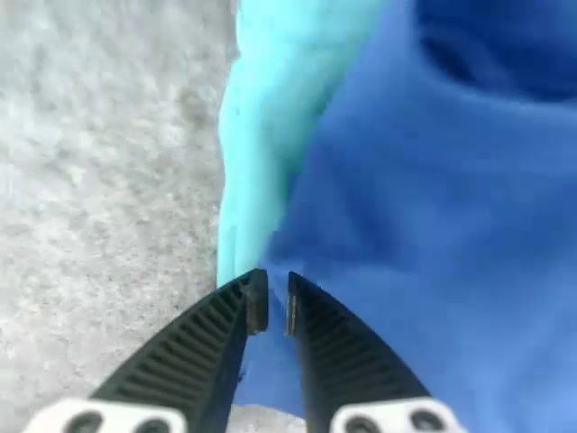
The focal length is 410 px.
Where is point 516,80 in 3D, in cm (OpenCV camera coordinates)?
(6.8, -4.2, 12.7)

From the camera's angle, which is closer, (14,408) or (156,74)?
(156,74)

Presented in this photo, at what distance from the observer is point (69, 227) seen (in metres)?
0.174

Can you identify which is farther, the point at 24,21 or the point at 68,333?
the point at 68,333

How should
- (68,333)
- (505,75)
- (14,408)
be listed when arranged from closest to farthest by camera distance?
(505,75) → (68,333) → (14,408)

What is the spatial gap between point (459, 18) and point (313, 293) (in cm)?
9.2

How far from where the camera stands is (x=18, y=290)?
0.196 meters

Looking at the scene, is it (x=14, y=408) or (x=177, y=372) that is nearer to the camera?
(x=177, y=372)

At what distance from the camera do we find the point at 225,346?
0.098 m

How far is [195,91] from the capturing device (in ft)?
0.456

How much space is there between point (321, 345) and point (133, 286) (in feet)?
0.399

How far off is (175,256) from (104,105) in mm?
68

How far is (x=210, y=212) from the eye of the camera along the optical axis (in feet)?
0.541

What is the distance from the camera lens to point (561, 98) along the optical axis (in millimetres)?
127

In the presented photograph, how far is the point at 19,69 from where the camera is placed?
5.51 inches

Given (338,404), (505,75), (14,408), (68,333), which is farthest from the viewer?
(14,408)

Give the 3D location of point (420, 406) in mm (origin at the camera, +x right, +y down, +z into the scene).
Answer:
(23, 35, 76)

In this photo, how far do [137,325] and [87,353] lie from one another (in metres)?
0.038

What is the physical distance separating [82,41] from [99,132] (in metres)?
0.031

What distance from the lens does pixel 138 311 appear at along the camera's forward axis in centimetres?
19.7

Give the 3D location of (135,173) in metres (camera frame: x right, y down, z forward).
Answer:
(-0.063, -0.017, 0.158)

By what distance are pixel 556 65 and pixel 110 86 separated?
0.473 ft

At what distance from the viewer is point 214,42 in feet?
0.426
